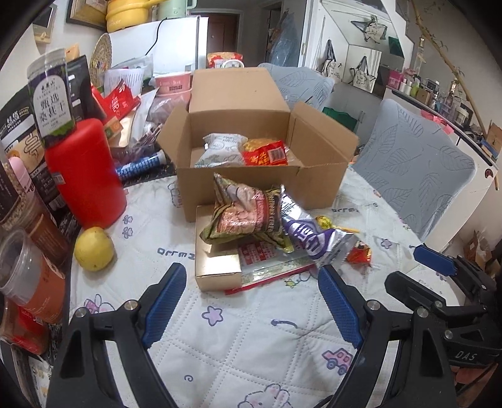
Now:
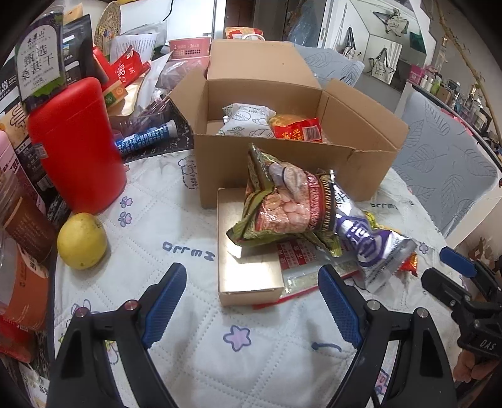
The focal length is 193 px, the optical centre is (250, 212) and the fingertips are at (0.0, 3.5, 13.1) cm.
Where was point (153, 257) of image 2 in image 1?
[150, 259]
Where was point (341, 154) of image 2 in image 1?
[289, 171]
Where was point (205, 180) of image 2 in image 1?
[187, 200]
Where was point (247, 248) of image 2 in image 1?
[214, 246]
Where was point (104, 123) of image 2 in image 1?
[108, 157]
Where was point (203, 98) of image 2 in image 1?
[186, 130]
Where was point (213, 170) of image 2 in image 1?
[193, 192]
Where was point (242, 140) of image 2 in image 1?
[209, 170]
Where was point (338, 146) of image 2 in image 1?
[288, 165]
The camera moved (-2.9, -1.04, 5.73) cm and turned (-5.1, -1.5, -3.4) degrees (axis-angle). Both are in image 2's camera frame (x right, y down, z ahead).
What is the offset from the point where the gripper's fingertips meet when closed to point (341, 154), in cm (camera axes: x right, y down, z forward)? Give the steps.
In image 1: (289, 171)
Lens distortion: too large to triangulate
Estimated depth ≈ 16.0 cm
Right of the camera ≈ 8.6 cm
Down from the camera ≈ -5.4 cm
Offset = (right, down, depth) − fingertips = (8.6, -5.4, 16.0) − (0.0, 3.5, 13.1) = (8.6, -8.9, 2.9) cm
Is that point where the fingertips would close? no
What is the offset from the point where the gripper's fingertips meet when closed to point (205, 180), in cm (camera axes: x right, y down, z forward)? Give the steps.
In image 1: (187, 200)
Lens distortion: too large to triangulate
Estimated depth ≈ 17.5 cm
Right of the camera = (x − centre x) × depth ÷ focal length = (205 − 250) × 17.5 ÷ 193 = -4.1 cm
Down from the camera = (y − centre y) × depth ÷ focal length = (180 − 212) × 17.5 ÷ 193 = -2.9 cm
Offset = (right, down, depth) − fingertips = (-4.1, -2.9, 17.5) − (0.0, 3.5, 13.1) = (-4.1, -6.4, 4.4) cm
Is that point where the fingertips would close? no
